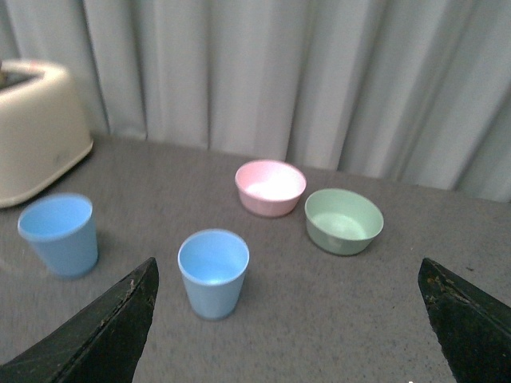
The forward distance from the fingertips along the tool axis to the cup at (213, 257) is 22.5cm.
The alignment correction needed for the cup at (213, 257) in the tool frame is 6.1cm to the left and 19.3cm down.
